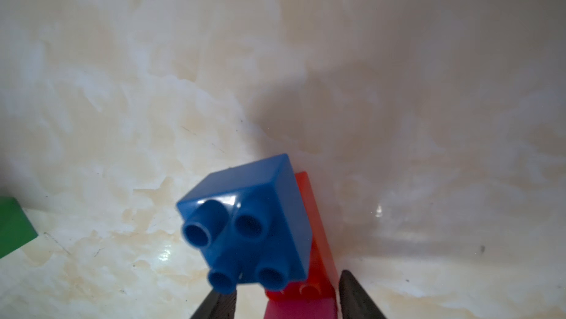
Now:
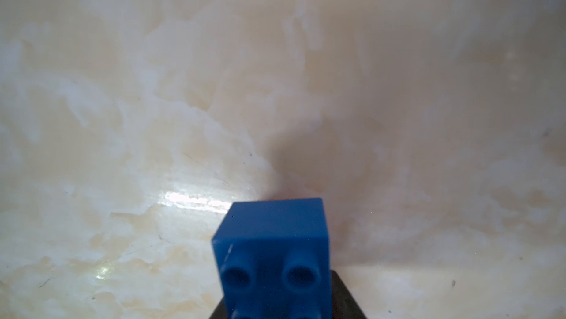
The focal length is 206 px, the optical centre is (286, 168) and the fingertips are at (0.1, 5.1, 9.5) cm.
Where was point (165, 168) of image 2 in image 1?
[169, 143]
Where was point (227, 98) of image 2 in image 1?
[211, 65]
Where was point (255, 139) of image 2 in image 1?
[243, 104]
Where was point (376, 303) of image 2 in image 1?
[392, 272]
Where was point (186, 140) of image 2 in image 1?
[182, 113]
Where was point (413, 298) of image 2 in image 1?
[433, 266]
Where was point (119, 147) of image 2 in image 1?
[129, 127]
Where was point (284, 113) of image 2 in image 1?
[267, 73]
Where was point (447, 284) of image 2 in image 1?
[475, 250]
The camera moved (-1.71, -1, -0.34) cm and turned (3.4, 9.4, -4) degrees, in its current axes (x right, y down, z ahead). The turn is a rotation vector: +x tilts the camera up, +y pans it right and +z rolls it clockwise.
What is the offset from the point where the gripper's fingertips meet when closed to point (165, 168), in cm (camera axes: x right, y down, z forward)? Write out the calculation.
In image 1: (169, 143)
Lens distortion: small
Without the rotation = (169, 143) rotated by (-3.4, -9.4, 4) degrees = (122, 143)
Disparity in x = 122 - 165 = -43 px
Pixels from centre = 122 - 286 = -164 px
Depth = (focal length * move right - pixels from centre * move ahead) / disparity = (206 * (-1.71) - (-164) * (-0.34)) / (-43) = (-352.26 - 55.76) / (-43) = -408.02 / (-43) = 9.5 cm
Right of the camera = (x - centre x) * depth / focal length = (165 - 286) * 9.5 / 206 = -5.6 cm
Down from the camera = (y - centre y) * depth / focal length = (168 - 168) * 9.5 / 206 = 0.0 cm
From the fingertips = (right, down, depth) - fingertips = (-5.6, 0.0, 9.5) - (0.1, 5.1, 9.5) = (-5.7, -5.1, 0.0) cm
Would closing now pinch that exact spot? no
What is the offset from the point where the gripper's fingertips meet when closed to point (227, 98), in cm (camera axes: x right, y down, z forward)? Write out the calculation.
In image 1: (211, 65)
Lens distortion: small
Without the rotation = (211, 65) rotated by (-3.4, -9.4, 4) degrees = (180, 67)
Disparity in x = 180 - 227 = -47 px
Pixels from centre = 180 - 286 = -106 px
Depth = (focal length * move right - pixels from centre * move ahead) / disparity = (206 * (-1.71) - (-106) * (-0.34)) / (-47) = (-352.26 - 36.04) / (-47) = -388.3 / (-47) = 8.3 cm
Right of the camera: about -2.4 cm
Down from the camera: about -2.6 cm
From the fingertips = (right, down, depth) - fingertips = (-2.4, -2.6, 8.3) - (0.1, 5.1, 9.5) = (-2.5, -7.7, -1.2) cm
Would closing now pinch that exact spot? no
